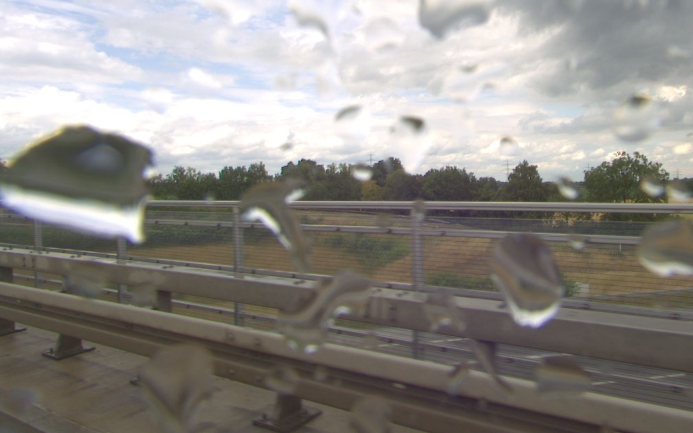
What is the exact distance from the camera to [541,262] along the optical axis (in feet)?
209

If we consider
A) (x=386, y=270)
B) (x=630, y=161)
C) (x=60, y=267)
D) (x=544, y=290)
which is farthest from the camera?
(x=630, y=161)

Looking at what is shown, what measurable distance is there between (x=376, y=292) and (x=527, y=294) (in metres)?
12.1

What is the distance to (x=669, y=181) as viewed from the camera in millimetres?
71215

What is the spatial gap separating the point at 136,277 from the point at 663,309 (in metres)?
40.0

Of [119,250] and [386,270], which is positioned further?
[386,270]

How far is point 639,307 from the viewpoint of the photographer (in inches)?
1446

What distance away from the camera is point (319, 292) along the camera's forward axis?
1818 inches

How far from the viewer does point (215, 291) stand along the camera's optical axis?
48.3 metres

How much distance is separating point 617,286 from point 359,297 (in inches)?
960

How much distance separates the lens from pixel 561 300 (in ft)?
127

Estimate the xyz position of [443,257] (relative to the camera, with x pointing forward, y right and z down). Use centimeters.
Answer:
(6857, 1256, 506)

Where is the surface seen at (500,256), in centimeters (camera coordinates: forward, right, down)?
(6861, 2010, 502)

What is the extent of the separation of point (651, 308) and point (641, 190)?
134ft

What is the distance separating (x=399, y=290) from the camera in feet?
146

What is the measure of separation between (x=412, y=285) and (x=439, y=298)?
5051 mm

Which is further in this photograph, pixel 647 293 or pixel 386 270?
pixel 386 270

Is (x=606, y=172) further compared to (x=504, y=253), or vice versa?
(x=606, y=172)

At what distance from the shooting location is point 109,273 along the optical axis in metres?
4.54

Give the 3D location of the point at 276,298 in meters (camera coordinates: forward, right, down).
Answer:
(44.47, -5.36, 6.26)

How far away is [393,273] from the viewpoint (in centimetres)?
5776

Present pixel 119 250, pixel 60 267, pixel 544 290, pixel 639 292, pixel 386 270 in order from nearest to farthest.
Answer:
pixel 60 267
pixel 119 250
pixel 544 290
pixel 639 292
pixel 386 270

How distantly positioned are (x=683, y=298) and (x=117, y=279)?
45780 mm
